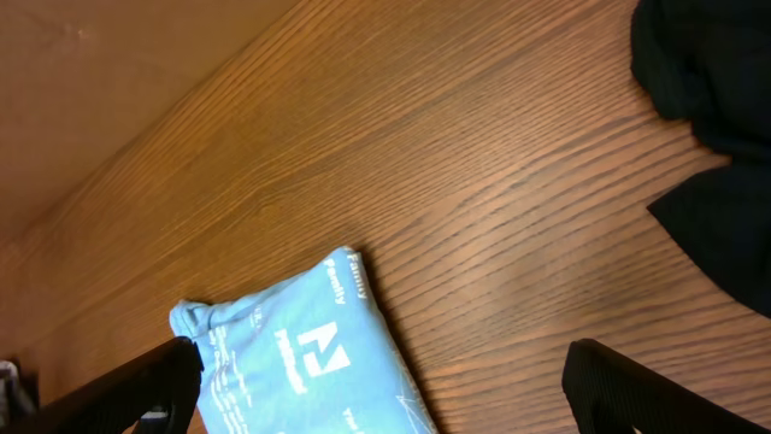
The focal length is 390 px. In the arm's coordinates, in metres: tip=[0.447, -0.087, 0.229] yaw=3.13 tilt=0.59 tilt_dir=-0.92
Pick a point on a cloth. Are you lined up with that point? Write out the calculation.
Cloth: at (306, 374)
Going straight down, the gripper lands at: (496, 268)
Error right in the image ≈ -0.155 m
Error up in the image ≈ -0.096 m
Image right, in the arm's axes = (cos(yaw), sin(yaw)) = (cos(3.13), sin(3.13)) = (-1.000, 0.012)
Image up, in the arm's axes = (-sin(yaw), cos(yaw)) = (-0.012, -1.000)
Move = error right × image right + error up × image up = -0.155 × (-1.000, 0.012) + (-0.096) × (-0.012, -1.000) = (0.156, 0.094) m
Goal = tip + move = (0.447, -0.087) + (0.156, 0.094) = (0.603, 0.007) m
Length of the move = √(0.156² + 0.094²) = 0.182 m
Lined up (within 0.02 m)? 0.182 ≥ 0.02, so no
